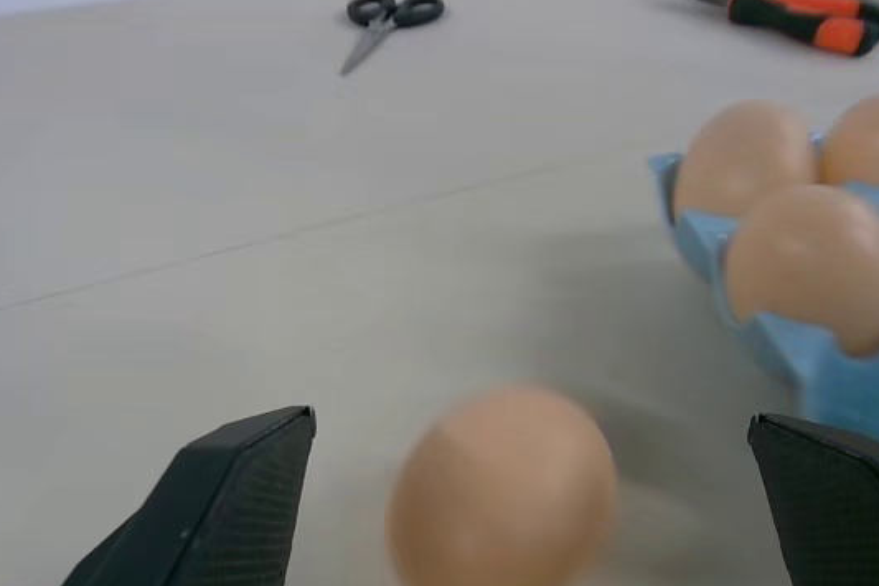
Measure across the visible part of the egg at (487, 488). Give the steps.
Actual size ≈ 3.8 cm
Endpoints: (436, 424), (565, 585)
Size in pixels = √((565 - 436)² + (585 - 424)²) = 206 px
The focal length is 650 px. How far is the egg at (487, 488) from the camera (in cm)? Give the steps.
Distance from the camera = focal length · actual size / size in pixels = 650 · 3.8 / 206 = 12.0 cm
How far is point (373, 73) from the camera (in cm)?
37.9
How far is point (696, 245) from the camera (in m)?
0.167
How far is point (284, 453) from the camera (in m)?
0.088
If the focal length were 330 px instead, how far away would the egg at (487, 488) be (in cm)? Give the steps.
Distance from the camera = focal length · actual size / size in pixels = 330 · 3.8 / 206 = 6.1 cm
